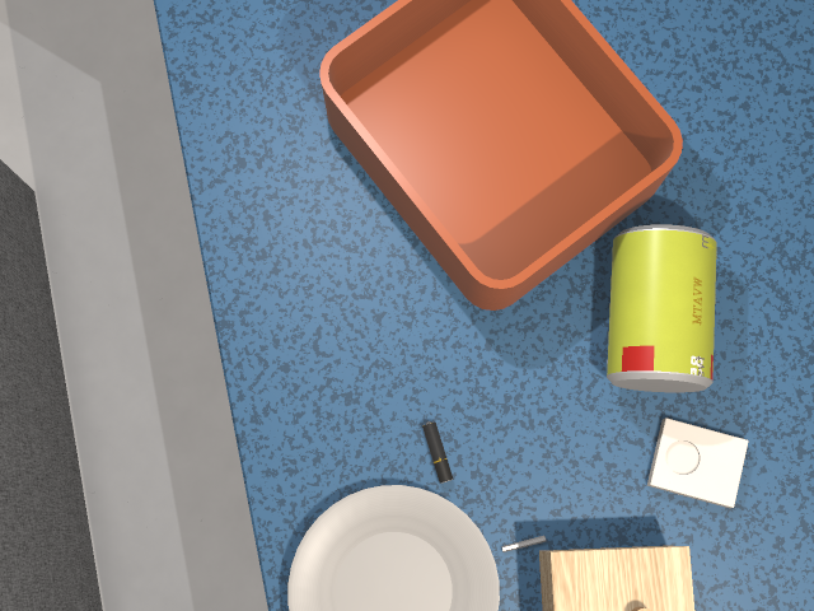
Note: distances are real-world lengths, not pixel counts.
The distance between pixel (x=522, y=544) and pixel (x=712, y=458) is 152 mm.
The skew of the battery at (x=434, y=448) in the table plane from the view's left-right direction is 73 deg.
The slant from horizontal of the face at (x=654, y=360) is 17 deg.
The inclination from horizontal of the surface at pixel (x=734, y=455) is 0 deg.
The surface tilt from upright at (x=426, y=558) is 90 deg.
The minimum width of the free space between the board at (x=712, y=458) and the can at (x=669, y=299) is 19 mm.
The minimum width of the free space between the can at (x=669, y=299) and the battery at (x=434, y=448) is 128 mm.
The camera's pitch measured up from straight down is 11 deg.
